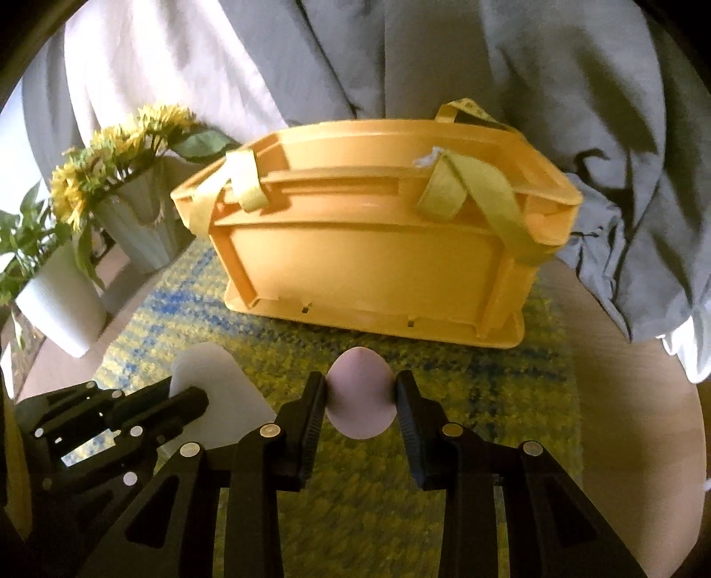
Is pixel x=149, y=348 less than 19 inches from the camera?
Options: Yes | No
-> Yes
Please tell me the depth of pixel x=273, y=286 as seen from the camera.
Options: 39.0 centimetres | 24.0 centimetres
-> 24.0 centimetres
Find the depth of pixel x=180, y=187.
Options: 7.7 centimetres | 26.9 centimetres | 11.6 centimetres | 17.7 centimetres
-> 17.7 centimetres
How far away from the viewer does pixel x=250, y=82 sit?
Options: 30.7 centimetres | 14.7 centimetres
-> 30.7 centimetres
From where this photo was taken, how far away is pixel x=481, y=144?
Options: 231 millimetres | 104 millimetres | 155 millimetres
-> 231 millimetres
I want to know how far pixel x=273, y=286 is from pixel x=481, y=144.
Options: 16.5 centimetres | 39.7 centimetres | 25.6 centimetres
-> 25.6 centimetres
